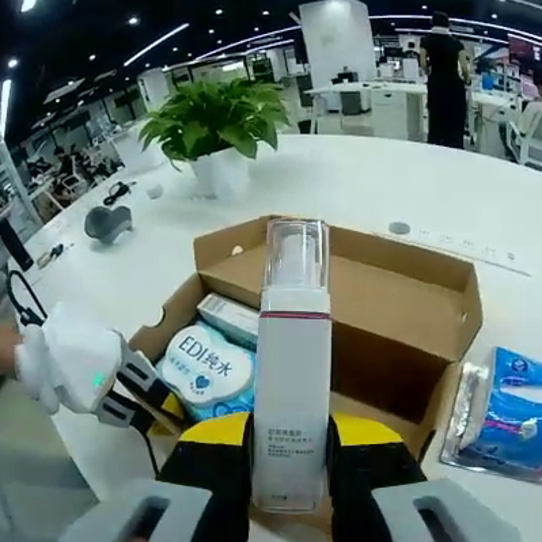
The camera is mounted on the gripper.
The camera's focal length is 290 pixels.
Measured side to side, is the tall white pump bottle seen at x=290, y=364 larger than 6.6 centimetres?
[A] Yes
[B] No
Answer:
[B]
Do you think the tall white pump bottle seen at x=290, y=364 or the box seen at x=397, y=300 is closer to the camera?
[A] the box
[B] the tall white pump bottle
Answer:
[B]
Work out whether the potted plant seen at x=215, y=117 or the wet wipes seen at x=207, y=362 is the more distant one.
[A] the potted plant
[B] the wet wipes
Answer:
[A]
